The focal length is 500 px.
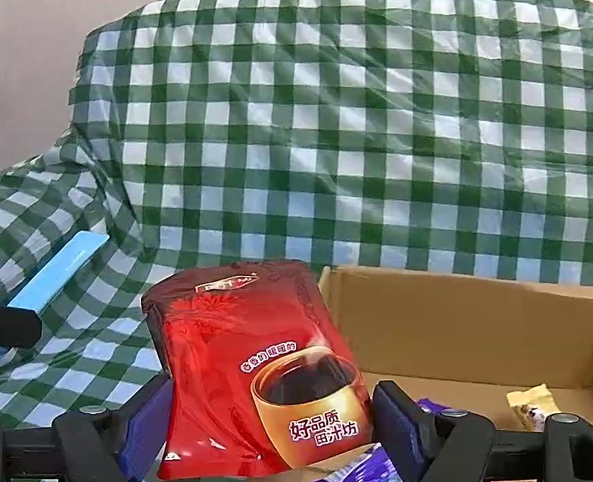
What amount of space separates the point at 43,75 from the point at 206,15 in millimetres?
475

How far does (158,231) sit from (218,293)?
529 mm

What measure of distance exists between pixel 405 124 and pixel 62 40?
71.3 cm

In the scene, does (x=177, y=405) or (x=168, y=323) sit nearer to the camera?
(x=177, y=405)

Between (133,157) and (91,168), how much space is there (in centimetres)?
6.2

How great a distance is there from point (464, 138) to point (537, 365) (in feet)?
1.010

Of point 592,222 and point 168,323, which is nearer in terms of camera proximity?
point 168,323

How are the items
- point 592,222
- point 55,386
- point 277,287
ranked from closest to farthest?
point 277,287, point 55,386, point 592,222

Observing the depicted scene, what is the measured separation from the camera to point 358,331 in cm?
42.9

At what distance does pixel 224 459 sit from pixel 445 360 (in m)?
0.337

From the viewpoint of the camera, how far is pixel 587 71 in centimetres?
56.1

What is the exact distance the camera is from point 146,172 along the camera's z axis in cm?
67.4

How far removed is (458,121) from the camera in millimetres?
598

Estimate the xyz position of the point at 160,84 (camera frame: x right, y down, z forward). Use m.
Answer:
(-0.189, -0.223, 0.665)

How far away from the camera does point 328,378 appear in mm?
146

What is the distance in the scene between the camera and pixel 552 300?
38.3cm

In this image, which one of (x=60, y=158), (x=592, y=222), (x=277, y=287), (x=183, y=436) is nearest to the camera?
(x=183, y=436)

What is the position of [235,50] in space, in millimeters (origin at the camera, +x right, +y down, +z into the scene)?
(-81, -261, 646)

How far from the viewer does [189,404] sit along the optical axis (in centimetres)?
13.8

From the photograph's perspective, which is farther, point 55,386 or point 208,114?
point 208,114

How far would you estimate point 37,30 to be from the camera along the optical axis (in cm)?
87.9

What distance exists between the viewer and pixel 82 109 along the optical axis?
0.658 m

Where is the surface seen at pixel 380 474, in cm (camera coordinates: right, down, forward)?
(5.6, 15.1, 29.6)
